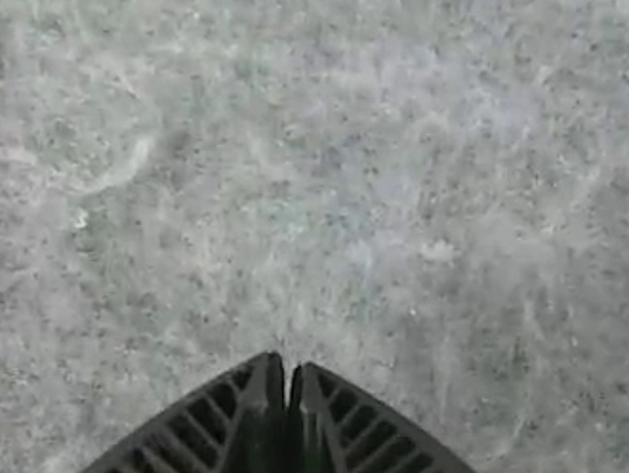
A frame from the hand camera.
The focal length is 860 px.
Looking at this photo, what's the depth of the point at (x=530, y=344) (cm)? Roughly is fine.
approximately 19 centimetres
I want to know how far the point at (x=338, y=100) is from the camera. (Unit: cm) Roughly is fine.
approximately 21 centimetres
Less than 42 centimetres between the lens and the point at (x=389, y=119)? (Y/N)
Y
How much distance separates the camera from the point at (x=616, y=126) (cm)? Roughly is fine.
approximately 21 centimetres
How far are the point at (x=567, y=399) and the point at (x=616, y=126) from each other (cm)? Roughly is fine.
approximately 7 centimetres
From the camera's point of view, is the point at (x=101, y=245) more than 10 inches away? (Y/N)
N
